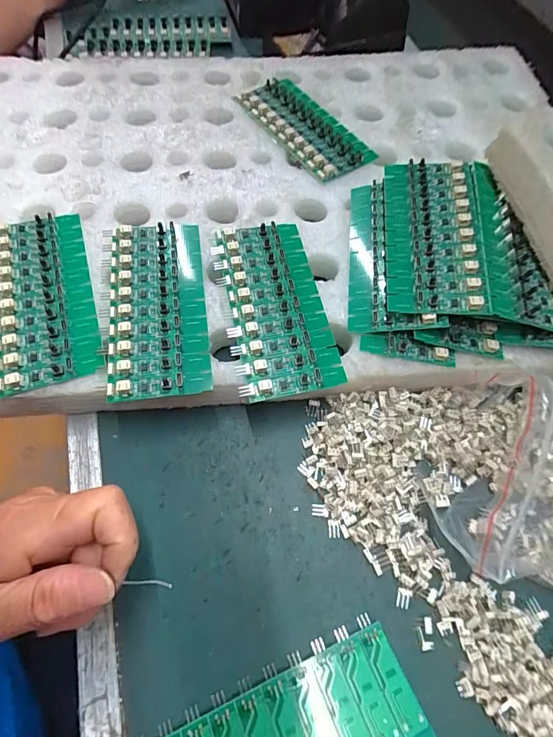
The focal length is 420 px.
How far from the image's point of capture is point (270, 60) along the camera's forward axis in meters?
0.438

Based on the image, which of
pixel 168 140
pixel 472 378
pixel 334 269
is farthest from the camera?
pixel 168 140

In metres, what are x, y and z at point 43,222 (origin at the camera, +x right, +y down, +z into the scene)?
(-0.171, -0.107, 0.307)

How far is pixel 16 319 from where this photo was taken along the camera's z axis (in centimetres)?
27.2

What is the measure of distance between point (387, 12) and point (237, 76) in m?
0.184

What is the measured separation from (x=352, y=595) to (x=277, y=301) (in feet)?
0.611

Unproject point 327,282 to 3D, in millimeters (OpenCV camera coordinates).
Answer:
(37, -62, 303)

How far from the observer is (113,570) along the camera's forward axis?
0.607 feet

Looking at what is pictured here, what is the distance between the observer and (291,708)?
8.20 inches

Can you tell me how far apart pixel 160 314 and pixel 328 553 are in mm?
184

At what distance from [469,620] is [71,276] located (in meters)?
0.327

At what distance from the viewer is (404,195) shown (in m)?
0.311

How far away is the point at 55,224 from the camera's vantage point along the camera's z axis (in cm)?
30.9

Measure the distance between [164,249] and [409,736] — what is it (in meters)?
0.316

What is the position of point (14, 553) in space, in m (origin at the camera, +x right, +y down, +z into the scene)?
(-0.110, 0.077, 0.176)

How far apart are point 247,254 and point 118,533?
7.99 inches

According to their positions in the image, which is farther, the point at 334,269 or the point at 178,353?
the point at 334,269

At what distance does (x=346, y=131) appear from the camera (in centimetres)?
38.1

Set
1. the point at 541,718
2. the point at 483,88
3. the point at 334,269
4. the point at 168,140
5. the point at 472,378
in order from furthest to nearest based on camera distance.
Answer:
the point at 483,88, the point at 168,140, the point at 334,269, the point at 472,378, the point at 541,718

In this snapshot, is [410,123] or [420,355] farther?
[410,123]

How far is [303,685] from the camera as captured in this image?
0.699 ft

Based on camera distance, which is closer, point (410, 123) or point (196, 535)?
point (196, 535)

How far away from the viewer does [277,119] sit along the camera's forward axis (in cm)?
37.9
